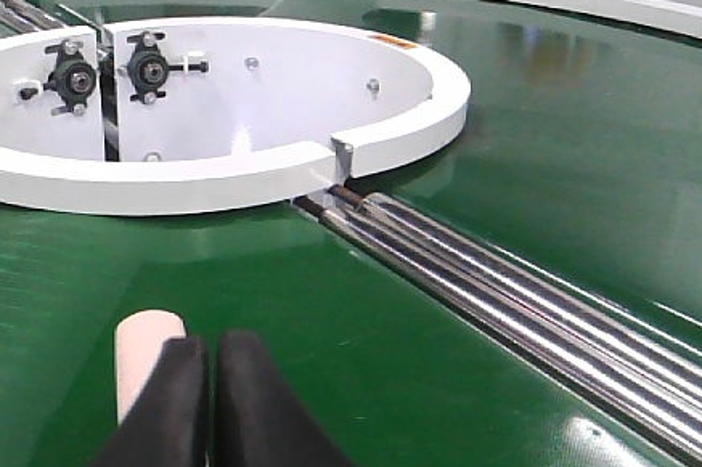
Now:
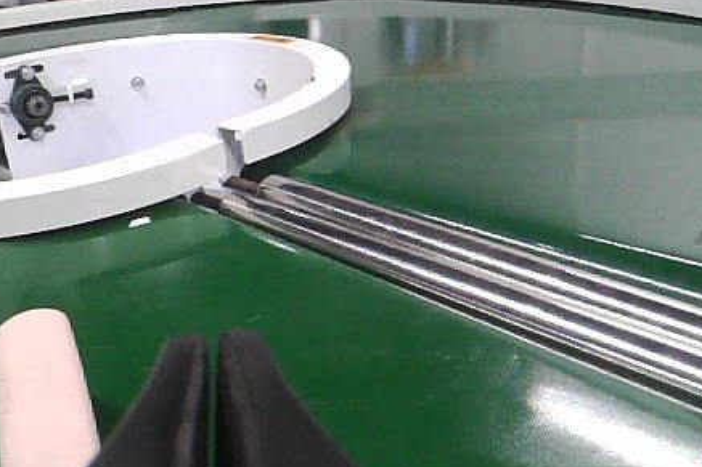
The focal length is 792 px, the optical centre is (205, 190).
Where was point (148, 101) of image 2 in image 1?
[260, 83]
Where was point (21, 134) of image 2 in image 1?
[134, 95]
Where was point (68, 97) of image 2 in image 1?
[183, 67]
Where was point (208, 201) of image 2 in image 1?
[309, 206]
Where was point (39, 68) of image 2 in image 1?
[160, 36]
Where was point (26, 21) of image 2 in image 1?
out of view
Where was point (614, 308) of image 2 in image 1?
[698, 398]
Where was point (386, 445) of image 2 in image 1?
out of view
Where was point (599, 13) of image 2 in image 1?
out of view
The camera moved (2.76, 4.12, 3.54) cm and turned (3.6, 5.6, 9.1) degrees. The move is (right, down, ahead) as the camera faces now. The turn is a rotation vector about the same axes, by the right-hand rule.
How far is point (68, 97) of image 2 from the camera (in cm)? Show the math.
Match in image 1: (183, 67)
Lens distortion: small
Corrected for the turn = (183, 67) rotated by (-3.6, -5.6, -9.1) degrees = (91, 128)
Shift in y = 128 - 97 = 31 px
Pixels from centre = 128 - 190 = -62 px
Depth = (focal length × move down - pixels from centre × move ahead) / shift = (792 × 4.12 - (-62) × 3.54) / 31 = (3263.04 - (-219.48)) / 31 = 3482.52 / 31 = 112.3 cm
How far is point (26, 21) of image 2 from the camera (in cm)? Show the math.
Match in image 1: out of view, so can't triangulate
Depth by eye ≈ 165.7 cm
